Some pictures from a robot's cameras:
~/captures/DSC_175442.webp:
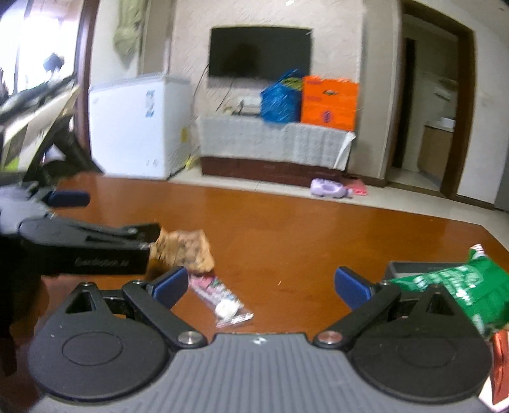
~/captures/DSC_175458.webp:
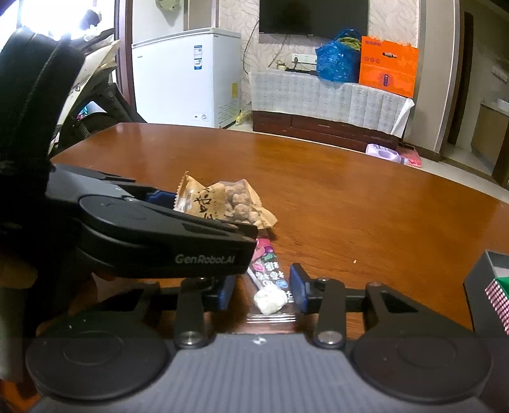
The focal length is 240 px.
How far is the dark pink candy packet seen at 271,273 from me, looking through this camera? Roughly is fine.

Approx. 7 inches

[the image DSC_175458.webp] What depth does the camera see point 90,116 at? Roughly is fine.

Approx. 37 inches

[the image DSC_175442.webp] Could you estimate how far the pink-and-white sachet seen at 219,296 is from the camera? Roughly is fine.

Approx. 10 inches

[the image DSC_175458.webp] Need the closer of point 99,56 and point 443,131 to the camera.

Point 99,56

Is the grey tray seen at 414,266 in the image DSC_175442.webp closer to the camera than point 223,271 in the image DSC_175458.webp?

No

